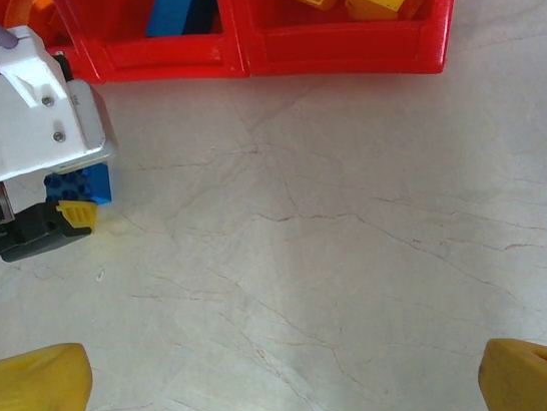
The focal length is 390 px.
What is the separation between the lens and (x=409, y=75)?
0.848 ft

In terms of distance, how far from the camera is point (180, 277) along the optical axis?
0.949 feet

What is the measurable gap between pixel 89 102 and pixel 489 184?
232 mm

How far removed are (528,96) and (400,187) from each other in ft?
0.30

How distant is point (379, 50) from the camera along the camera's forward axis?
0.23 metres

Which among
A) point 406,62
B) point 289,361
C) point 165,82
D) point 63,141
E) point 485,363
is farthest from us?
point 165,82

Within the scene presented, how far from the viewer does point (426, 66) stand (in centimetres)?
22.6

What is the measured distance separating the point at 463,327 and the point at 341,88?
17.1cm

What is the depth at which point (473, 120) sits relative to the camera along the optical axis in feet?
0.79

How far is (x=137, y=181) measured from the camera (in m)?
0.32

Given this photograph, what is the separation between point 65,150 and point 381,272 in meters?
0.19

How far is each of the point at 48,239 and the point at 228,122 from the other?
0.478 ft

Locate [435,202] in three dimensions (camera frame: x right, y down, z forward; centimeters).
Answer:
(10.0, -0.2, 24.1)

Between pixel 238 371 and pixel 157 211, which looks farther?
pixel 157 211

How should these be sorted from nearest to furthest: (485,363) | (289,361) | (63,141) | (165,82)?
(485,363), (63,141), (289,361), (165,82)

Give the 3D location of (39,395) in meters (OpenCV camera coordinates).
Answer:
(-0.045, 0.037, 0.075)

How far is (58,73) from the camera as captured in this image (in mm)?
204

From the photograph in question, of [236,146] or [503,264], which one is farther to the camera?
[236,146]

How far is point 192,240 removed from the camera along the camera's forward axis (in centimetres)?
29.1

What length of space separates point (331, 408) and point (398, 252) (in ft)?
0.35

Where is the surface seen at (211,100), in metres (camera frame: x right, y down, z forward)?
(-0.047, -0.080, 0.305)

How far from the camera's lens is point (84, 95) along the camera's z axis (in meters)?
0.21
